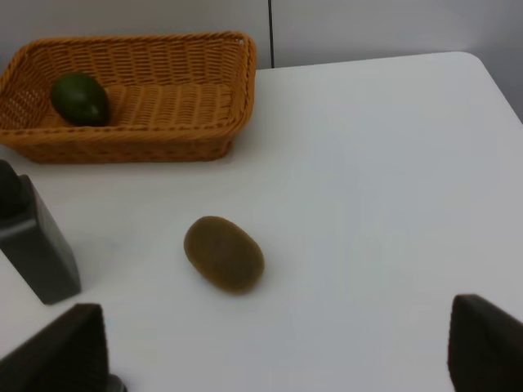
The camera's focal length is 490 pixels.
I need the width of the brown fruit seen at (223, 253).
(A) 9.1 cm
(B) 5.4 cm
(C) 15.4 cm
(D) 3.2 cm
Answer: (B) 5.4 cm
